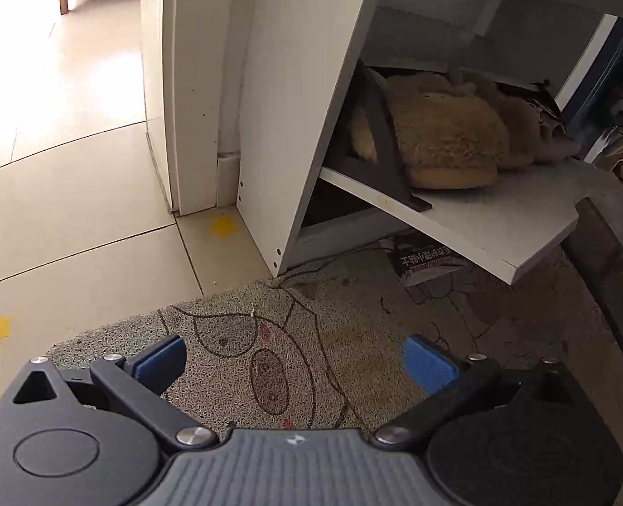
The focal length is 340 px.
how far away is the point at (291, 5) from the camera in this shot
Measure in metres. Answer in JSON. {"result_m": 0.239}
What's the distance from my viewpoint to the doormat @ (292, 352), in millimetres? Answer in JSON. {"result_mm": 412}
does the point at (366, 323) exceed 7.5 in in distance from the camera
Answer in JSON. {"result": true}
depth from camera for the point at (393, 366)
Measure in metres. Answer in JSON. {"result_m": 0.431}
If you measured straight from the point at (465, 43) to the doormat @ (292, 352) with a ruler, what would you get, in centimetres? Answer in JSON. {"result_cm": 56.4}
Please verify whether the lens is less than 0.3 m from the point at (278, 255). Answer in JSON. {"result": false}
